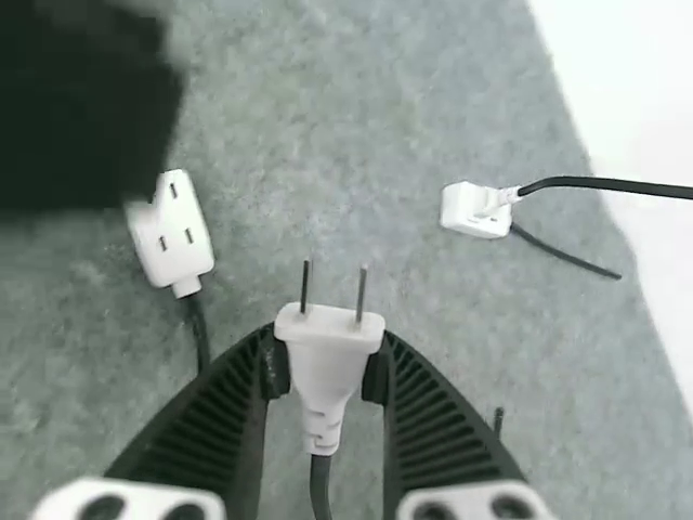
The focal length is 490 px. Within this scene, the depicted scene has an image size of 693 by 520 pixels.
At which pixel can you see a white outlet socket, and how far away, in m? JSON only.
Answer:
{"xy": [168, 230], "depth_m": 0.223}

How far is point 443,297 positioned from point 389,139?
0.365 ft

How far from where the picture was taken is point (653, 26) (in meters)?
0.351

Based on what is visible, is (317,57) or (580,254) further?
(580,254)

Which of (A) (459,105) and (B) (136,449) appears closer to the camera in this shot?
(B) (136,449)

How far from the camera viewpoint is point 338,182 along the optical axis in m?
0.296

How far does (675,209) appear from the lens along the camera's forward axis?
0.407 m

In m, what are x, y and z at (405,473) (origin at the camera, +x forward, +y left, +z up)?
(0.084, -0.008, -0.036)

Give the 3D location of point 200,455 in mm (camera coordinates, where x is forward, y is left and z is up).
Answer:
(83, 26, -33)

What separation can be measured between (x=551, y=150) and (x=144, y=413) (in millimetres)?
354

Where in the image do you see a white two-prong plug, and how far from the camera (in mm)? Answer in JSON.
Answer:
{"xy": [326, 339], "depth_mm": 114}

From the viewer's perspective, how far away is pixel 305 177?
0.285 m

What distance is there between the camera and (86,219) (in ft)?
0.737

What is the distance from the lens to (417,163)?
329 millimetres

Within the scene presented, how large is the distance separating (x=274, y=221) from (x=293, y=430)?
0.377 ft

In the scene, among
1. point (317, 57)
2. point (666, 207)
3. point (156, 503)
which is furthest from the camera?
point (666, 207)

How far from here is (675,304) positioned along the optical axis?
44.6cm

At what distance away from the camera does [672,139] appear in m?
0.381

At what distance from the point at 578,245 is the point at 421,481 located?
1.240ft
